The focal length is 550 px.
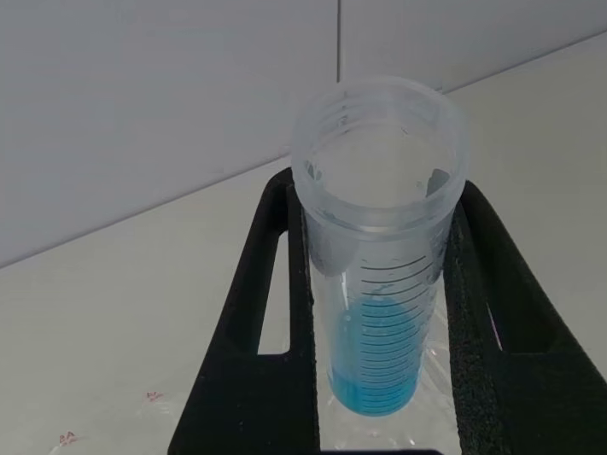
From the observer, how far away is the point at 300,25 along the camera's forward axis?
0.37 m

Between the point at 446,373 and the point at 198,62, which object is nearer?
the point at 446,373

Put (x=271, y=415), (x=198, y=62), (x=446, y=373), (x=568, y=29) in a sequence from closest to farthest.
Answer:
(x=271, y=415)
(x=446, y=373)
(x=198, y=62)
(x=568, y=29)

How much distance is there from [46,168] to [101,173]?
0.03m

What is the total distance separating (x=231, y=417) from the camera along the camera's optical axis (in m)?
0.07

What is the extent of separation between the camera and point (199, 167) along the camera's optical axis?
411mm

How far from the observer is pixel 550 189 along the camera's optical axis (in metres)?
0.41

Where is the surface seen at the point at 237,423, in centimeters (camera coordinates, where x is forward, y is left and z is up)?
(7.1, 0.8, -2.5)

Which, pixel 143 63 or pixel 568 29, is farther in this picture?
pixel 568 29

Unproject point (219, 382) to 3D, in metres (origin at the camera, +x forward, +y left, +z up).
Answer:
(0.077, 0.011, -0.021)

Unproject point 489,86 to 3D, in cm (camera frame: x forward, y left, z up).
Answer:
(49.7, -17.2, 13.1)

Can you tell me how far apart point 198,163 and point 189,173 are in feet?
0.04

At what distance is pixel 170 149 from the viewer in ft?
1.27

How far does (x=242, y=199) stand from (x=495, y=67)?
27.0cm

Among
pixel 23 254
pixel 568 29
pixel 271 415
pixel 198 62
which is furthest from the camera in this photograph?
pixel 568 29

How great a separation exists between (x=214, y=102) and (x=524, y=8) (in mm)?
287

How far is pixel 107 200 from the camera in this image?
0.39m

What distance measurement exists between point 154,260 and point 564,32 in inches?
17.08

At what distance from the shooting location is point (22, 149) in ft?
1.10

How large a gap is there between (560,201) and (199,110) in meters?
0.27

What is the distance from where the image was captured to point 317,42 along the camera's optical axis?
1.254 ft

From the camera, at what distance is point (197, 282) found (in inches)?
14.64
